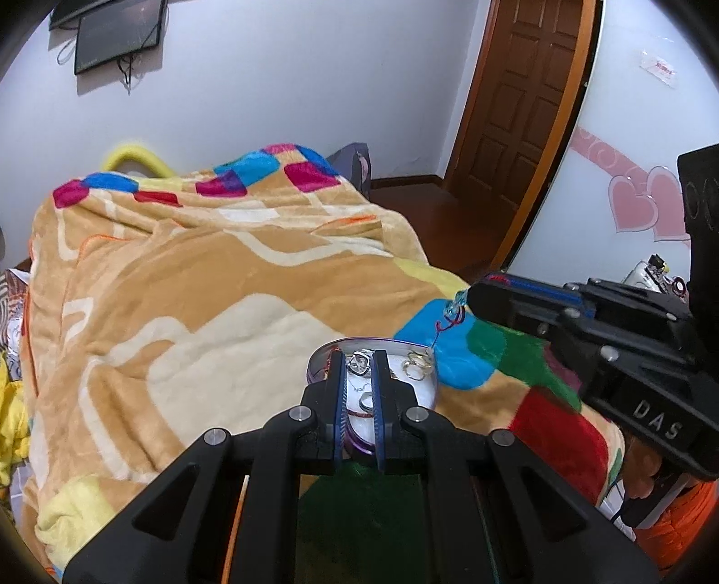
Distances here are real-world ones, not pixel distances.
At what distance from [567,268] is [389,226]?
2.845ft

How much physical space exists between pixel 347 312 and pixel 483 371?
14.3 centimetres

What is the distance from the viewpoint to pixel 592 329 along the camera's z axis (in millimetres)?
71

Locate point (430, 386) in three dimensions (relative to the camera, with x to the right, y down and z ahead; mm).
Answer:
(52, 69, 193)

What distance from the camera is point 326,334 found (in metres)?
0.252

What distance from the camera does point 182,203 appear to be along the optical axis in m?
0.475

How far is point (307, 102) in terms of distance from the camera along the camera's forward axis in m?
1.133

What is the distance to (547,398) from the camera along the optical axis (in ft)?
0.701

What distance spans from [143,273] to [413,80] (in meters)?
1.756

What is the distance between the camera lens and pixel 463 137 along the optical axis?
169.8cm

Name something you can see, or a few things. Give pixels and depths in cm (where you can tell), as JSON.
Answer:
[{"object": "brown door", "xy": [519, 102], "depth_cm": 121.6}, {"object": "purple-rimmed heart-shaped tin", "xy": [419, 349], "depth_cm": 21.8}, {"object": "patchwork blanket", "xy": [201, 292], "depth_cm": 23.9}, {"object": "bracelet", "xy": [451, 317]}]

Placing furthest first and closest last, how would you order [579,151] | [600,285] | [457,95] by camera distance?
[457,95], [579,151], [600,285]

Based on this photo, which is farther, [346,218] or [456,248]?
[456,248]

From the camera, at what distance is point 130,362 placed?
0.598ft

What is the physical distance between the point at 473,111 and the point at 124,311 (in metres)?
2.108

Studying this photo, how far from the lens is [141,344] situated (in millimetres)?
197

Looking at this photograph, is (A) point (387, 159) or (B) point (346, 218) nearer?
(B) point (346, 218)

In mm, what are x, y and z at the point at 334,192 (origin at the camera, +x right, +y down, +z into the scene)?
(-56, -222, 595)
